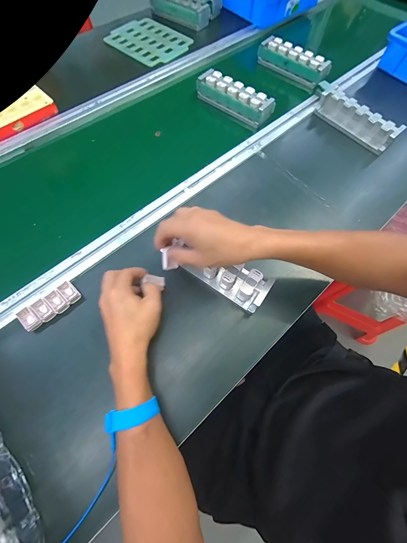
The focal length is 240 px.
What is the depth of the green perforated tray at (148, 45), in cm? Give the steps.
Edges: (103, 38), (193, 43)
Physical size: about 26.1 cm
Size in the image = sqrt((193 - 103)^2 + (43 - 38)^2) = 90 px
Depth = focal length * physical size / size in the image = 240 * 26.1 / 90 = 69.6 cm
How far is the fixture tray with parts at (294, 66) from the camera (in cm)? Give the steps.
Edges: (260, 43), (325, 78)
Physical size: about 20.2 cm
Size in the image = sqrt((325 - 260)^2 + (78 - 43)^2) = 74 px
Depth = focal length * physical size / size in the image = 240 * 20.2 / 74 = 65.5 cm
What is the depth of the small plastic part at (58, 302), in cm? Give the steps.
Edges: (50, 293), (65, 311)
Physical size: about 3.7 cm
Size in the image = sqrt((65 - 50)^2 + (311 - 293)^2) = 23 px
Depth = focal length * physical size / size in the image = 240 * 3.7 / 23 = 38.6 cm
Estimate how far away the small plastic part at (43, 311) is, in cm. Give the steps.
Edges: (36, 301), (50, 320)
Physical size: about 3.6 cm
Size in the image = sqrt((50 - 36)^2 + (320 - 301)^2) = 24 px
Depth = focal length * physical size / size in the image = 240 * 3.6 / 24 = 36.0 cm
